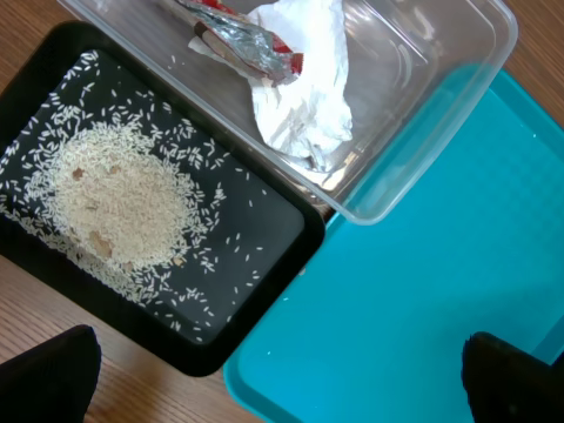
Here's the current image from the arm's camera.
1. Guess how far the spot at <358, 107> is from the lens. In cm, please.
35.5 cm
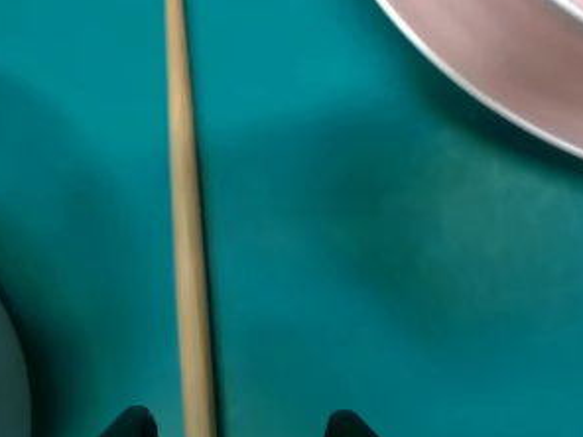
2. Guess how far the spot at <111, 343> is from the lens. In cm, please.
15.7 cm
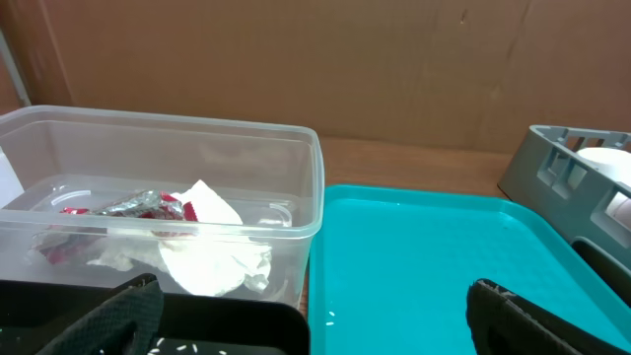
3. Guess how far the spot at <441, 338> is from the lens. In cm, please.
26.7 cm
